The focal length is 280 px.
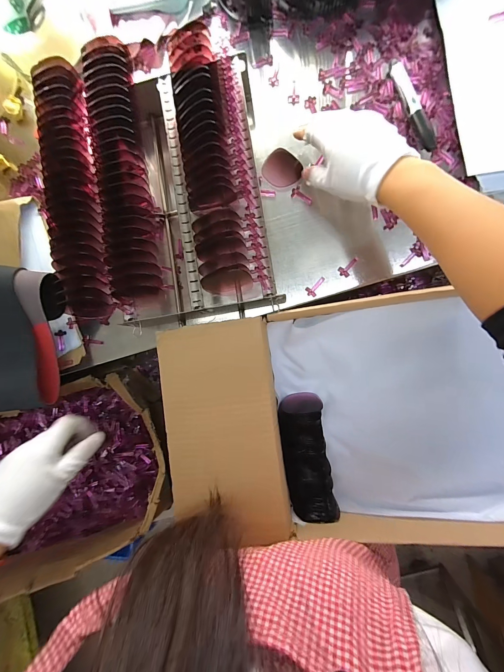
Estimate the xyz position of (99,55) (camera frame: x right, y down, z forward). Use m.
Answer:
(-0.168, -0.310, 0.305)

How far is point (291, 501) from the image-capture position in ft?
1.20

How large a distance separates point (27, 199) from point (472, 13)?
2.165 feet

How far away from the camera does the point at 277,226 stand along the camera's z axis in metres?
0.39

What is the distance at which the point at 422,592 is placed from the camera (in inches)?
42.01

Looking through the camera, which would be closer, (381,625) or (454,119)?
(381,625)

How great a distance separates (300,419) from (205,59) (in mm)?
439

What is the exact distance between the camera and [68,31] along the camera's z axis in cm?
40.3

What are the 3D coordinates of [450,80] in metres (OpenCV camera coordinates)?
(0.257, -0.330, 0.357)

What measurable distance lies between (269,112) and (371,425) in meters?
0.47

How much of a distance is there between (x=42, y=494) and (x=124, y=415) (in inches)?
8.66

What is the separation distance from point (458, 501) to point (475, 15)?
2.023 feet

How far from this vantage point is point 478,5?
0.36 metres

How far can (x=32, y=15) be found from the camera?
0.39 meters

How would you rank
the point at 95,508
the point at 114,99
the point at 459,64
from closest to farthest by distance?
the point at 114,99
the point at 459,64
the point at 95,508

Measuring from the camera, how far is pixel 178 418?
342 millimetres

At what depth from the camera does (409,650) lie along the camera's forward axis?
16.6 centimetres

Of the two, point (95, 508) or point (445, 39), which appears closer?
point (445, 39)

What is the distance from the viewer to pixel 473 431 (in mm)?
337

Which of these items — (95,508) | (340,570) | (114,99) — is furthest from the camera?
(95,508)

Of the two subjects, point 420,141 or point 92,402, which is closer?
point 420,141

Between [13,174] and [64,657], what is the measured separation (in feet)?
2.01

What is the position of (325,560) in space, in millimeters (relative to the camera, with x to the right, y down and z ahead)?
(61, 186, 228)
